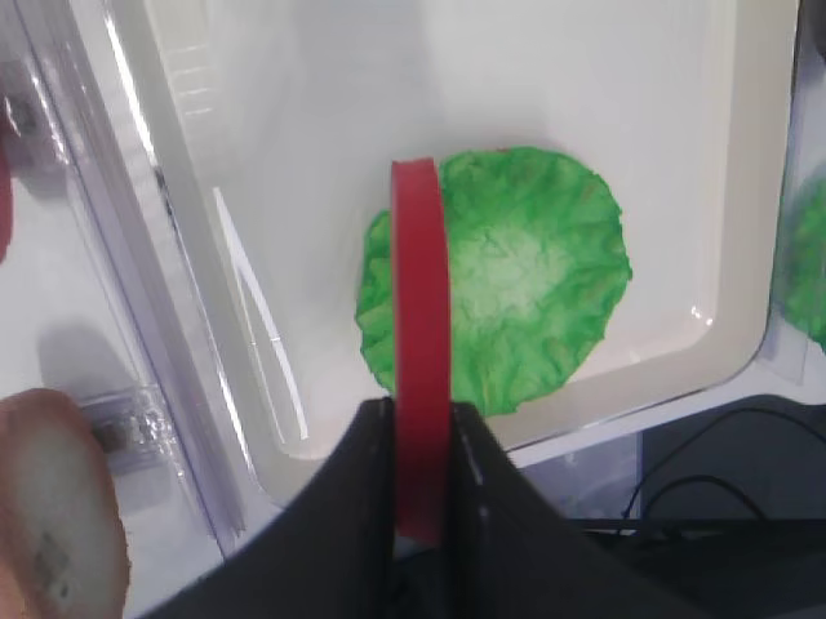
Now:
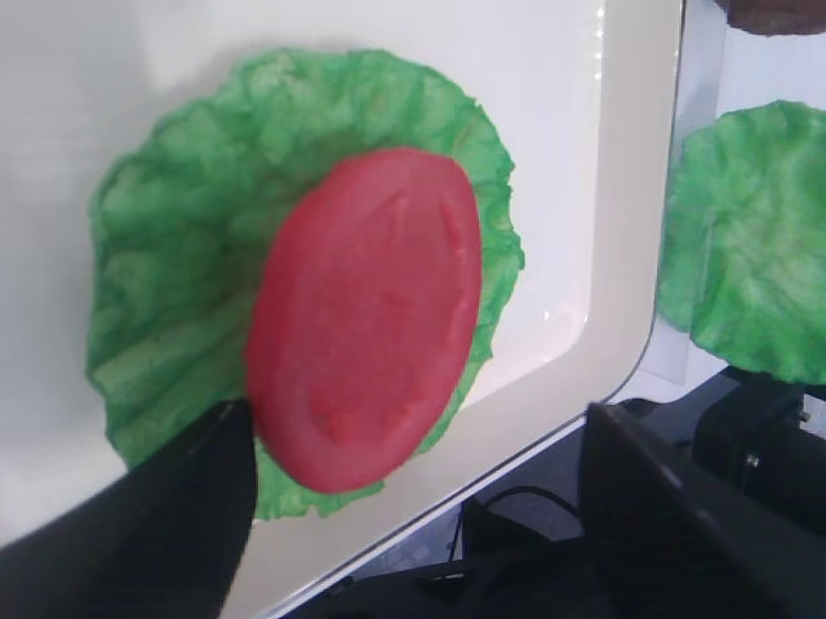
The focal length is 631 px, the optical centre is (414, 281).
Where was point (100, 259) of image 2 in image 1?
[366, 261]
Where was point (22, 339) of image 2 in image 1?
[326, 296]
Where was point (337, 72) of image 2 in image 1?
[498, 161]
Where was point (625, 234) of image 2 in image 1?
[745, 257]
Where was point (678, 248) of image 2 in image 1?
[802, 272]
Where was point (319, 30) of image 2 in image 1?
[495, 128]
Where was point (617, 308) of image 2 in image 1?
[737, 316]
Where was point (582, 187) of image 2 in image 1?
[709, 218]
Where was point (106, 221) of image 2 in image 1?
[371, 242]
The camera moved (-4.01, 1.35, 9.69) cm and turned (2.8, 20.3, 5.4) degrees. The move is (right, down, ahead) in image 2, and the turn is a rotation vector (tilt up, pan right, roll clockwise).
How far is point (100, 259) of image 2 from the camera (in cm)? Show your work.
Same point in image 1: (366, 261)
Lens distortion: small
Corrected for the turn = (366, 261) rotated by (-2.8, -20.3, -5.4) degrees = (124, 308)
Parallax in y = 308 - 259 = 49 px
Pixels from centre = 308 - 281 = 27 px
Depth = (focal length * move down - pixels from centre * move ahead) / parallax = (631 * 1.35 - 27 * 9.69) / 49 = (851.85 - 261.63) / 49 = 590.22 / 49 = 12.0 cm
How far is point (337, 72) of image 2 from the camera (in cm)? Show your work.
Same point in image 1: (498, 161)
Lens distortion: small
Corrected for the turn = (498, 161) rotated by (-2.8, -20.3, -5.4) degrees = (262, 194)
Parallax in y = 194 - 72 = 122 px
Pixels from centre = 194 - 281 = -87 px
Depth = (focal length * move down - pixels from centre * move ahead) / parallax = (631 * 1.35 - (-87) * 9.69) / 122 = (851.85 - (-843.03)) / 122 = 1694.88 / 122 = 13.9 cm
